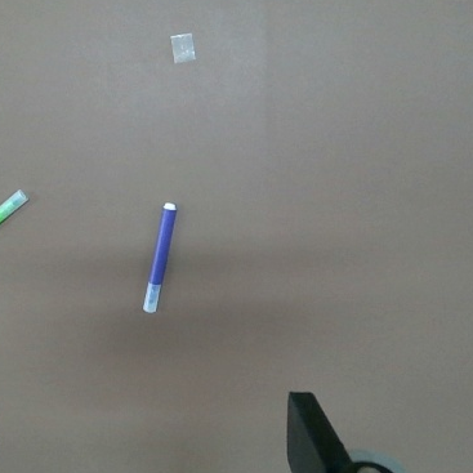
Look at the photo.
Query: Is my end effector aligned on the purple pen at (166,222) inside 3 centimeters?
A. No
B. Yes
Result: B
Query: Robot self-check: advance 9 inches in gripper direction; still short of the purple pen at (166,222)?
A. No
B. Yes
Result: B
